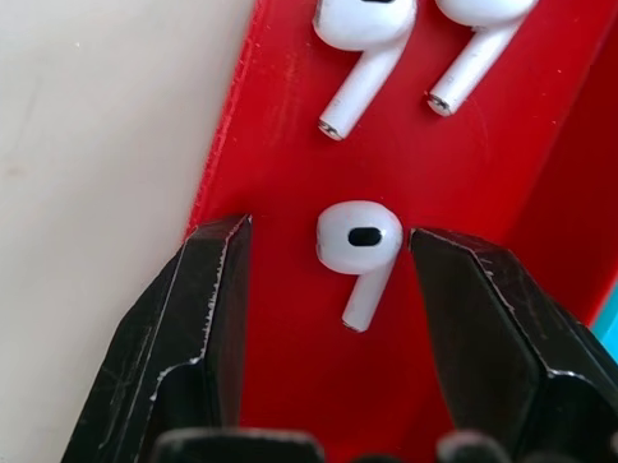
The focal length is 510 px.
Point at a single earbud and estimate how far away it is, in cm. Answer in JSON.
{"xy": [359, 254], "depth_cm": 9.9}
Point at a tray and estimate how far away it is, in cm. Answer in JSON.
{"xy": [534, 146], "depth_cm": 10.8}
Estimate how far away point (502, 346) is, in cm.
6.7
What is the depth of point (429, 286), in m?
0.10
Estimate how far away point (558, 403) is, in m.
0.06
